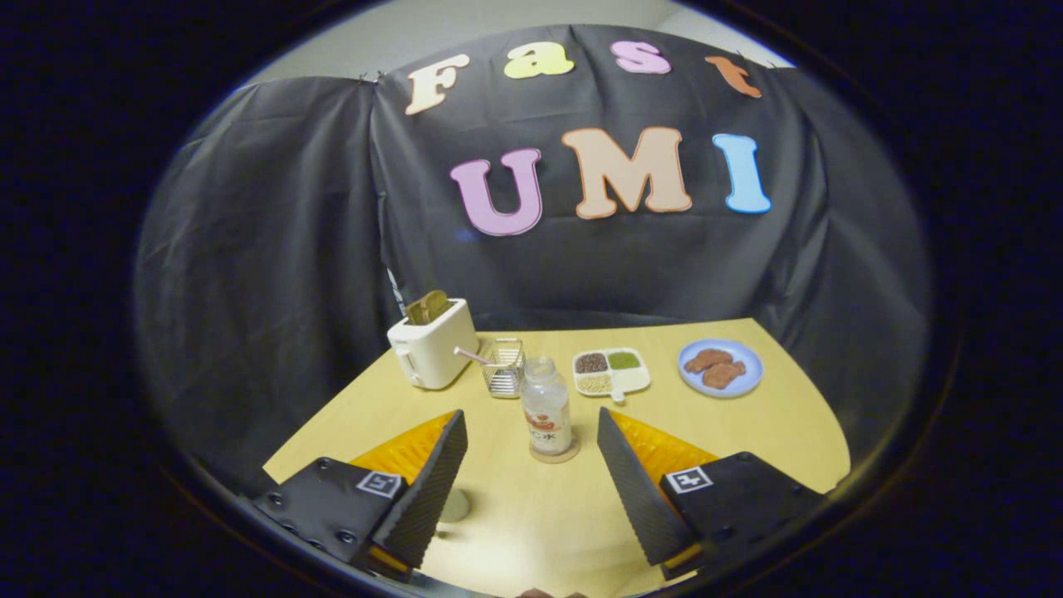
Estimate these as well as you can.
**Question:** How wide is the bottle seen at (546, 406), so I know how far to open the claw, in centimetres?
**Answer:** 5.9 cm

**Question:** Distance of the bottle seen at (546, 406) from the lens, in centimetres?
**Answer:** 31.0 cm

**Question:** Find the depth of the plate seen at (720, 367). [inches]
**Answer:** 18.2 in

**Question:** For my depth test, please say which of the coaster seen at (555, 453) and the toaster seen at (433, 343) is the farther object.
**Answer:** the toaster

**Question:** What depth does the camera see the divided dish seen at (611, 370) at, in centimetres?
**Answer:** 54.4 cm

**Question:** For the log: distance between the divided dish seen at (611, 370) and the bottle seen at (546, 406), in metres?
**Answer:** 0.275 m

